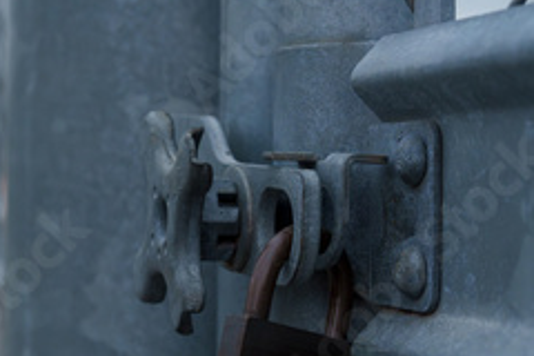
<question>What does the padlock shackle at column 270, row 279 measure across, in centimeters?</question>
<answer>Maybe 2.9 centimeters.</answer>
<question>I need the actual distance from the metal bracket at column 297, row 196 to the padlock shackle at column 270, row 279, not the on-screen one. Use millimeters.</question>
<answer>Close to 25 millimeters.</answer>
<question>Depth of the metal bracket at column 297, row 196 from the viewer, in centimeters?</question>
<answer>The camera is 52.6 centimeters from the metal bracket at column 297, row 196.</answer>
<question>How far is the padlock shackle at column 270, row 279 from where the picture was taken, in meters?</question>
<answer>I'd say 0.533 meters.</answer>
